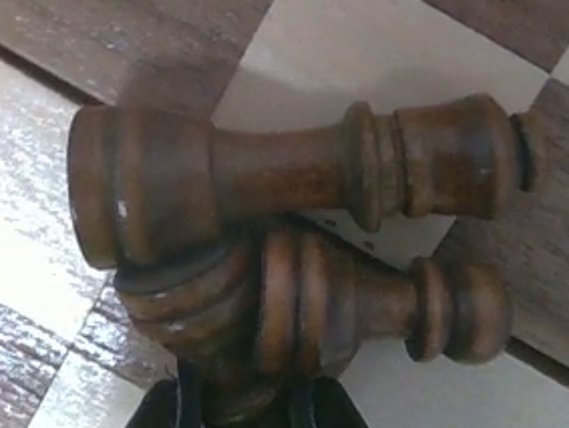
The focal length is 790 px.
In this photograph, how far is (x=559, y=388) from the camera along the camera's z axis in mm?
99

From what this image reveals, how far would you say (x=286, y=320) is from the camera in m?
0.083

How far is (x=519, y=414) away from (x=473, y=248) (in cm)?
2.2

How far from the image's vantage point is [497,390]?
99 millimetres

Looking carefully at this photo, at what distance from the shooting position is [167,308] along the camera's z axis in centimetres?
8.4

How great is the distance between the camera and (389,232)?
9.3 centimetres

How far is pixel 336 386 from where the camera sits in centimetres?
8.8

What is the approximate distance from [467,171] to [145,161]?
0.032 meters

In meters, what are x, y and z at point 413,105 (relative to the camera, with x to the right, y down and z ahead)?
(0.014, -0.012, 0.090)

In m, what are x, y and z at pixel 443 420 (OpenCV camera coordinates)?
(0.019, 0.025, 0.101)

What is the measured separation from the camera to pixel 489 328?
0.287ft

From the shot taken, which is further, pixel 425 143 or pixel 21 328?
pixel 21 328

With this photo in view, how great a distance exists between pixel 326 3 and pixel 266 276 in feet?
0.101

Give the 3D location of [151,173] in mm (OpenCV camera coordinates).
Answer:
(-14, -4, 80)

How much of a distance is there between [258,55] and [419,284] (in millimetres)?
31

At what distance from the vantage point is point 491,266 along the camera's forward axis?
94 millimetres

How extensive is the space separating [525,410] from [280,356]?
34 mm

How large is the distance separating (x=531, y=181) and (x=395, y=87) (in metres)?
0.018

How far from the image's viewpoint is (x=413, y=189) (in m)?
0.081
